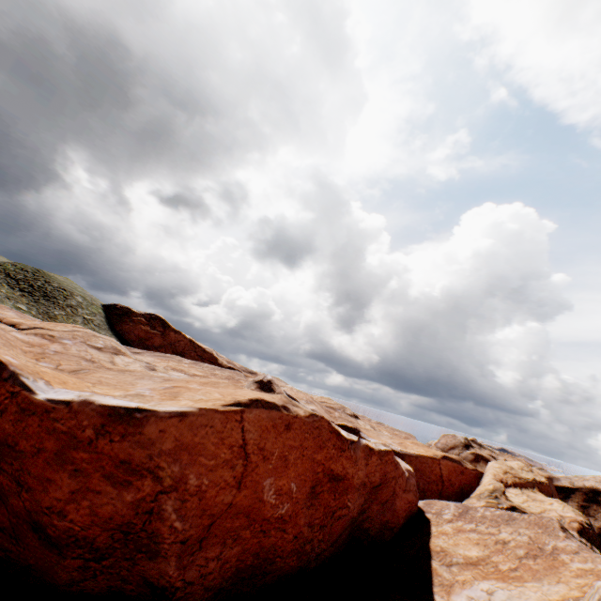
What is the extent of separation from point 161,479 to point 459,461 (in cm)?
3680

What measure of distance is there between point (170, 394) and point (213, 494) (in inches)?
174

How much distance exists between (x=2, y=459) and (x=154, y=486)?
482 centimetres

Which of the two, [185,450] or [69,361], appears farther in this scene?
[69,361]

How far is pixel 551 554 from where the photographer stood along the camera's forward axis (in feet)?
55.8

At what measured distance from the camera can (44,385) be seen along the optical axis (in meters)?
9.95

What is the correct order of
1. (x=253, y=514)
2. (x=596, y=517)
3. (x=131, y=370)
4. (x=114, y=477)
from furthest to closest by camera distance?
1. (x=596, y=517)
2. (x=131, y=370)
3. (x=253, y=514)
4. (x=114, y=477)

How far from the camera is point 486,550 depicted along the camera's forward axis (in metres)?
18.5

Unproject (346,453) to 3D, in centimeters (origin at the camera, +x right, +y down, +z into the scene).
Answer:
(255, 836, 1647)

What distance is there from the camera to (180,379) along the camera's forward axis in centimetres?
1739

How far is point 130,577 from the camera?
1091 centimetres

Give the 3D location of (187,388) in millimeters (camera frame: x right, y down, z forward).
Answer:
(-5475, 4248, 14539)

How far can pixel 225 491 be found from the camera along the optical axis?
1170 centimetres

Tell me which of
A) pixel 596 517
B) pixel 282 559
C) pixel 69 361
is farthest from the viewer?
pixel 596 517

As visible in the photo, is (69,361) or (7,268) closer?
(69,361)

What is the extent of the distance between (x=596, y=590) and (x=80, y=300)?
203ft

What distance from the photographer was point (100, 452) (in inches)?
377

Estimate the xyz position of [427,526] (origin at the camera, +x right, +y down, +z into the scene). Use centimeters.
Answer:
(930, 1650, 2195)

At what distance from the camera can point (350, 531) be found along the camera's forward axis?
19.1m

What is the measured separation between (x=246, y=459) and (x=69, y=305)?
1860 inches

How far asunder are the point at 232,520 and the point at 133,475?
4.80m

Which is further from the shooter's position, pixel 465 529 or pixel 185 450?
pixel 465 529

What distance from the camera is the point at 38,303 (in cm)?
4159
